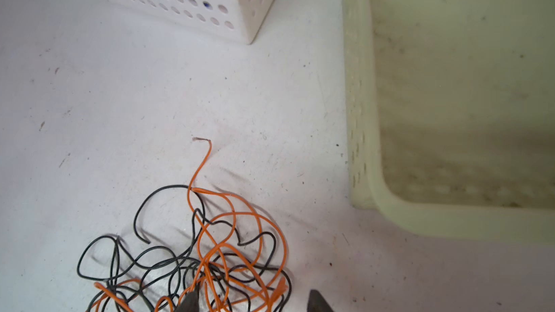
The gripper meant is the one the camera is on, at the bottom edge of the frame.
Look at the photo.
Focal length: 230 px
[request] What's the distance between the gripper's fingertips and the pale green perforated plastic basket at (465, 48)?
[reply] It measures 22.1 centimeters.
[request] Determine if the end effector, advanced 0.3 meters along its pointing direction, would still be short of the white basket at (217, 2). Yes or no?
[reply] no
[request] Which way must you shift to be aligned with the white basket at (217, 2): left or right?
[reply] The answer is left.
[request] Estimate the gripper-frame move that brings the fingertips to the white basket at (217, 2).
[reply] Shift 2.0 centimeters to the left, 11.8 centimeters up and 14.4 centimeters forward.
